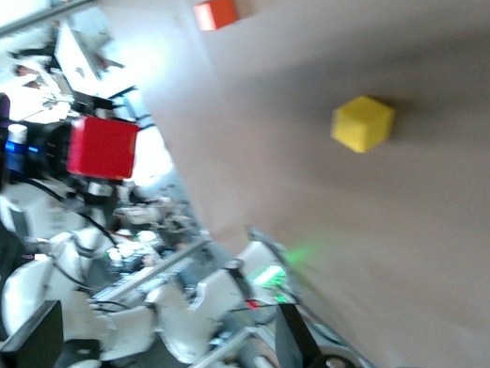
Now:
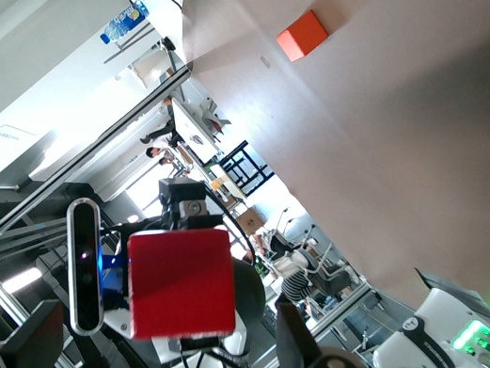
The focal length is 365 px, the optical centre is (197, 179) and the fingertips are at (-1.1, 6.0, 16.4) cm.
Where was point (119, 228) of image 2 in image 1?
[25, 123]
